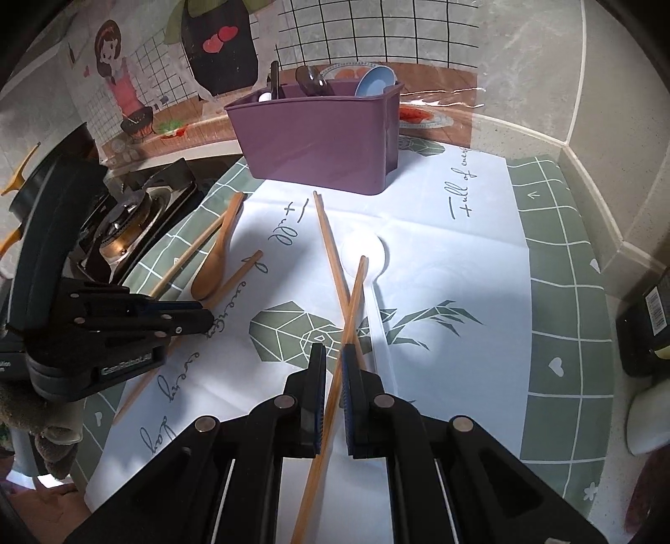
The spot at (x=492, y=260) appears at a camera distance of 7.3 in.
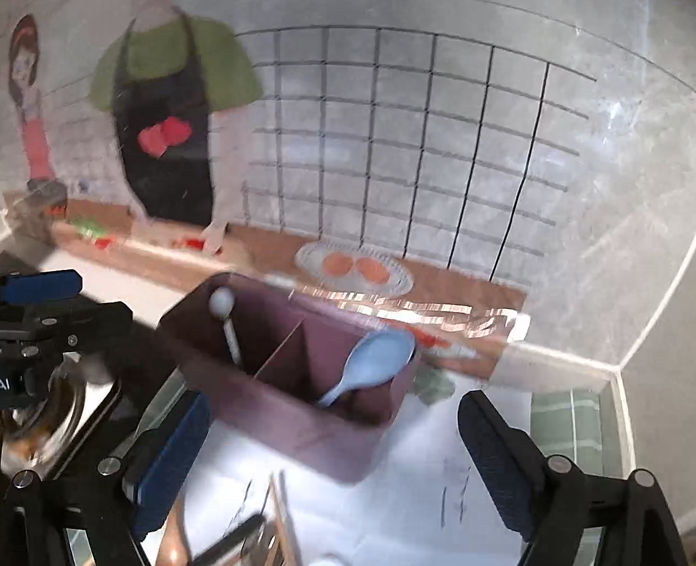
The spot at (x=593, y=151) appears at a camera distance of 7.5 in.
